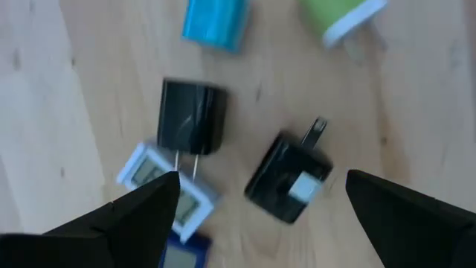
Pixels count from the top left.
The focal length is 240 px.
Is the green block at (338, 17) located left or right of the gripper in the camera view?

right

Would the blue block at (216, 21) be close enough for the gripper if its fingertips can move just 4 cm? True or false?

false

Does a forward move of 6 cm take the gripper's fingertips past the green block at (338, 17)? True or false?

true

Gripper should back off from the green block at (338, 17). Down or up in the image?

down

